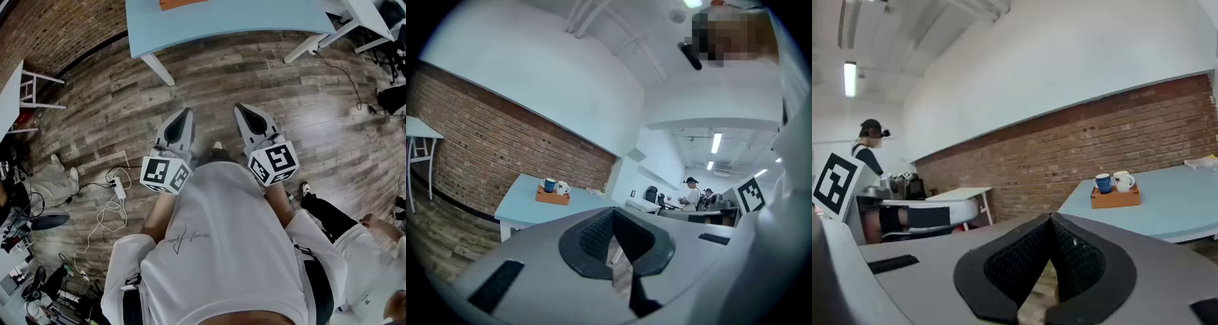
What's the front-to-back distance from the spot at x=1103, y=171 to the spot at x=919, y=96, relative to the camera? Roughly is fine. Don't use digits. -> one hundred eighty-four centimetres
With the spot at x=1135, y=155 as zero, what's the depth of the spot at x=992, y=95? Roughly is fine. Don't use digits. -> sixty-four centimetres
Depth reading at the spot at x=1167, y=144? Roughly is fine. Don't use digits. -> seventy-five centimetres
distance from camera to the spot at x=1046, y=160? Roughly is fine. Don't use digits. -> one hundred forty-three centimetres
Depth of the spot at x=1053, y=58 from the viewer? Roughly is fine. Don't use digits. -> one hundred six centimetres
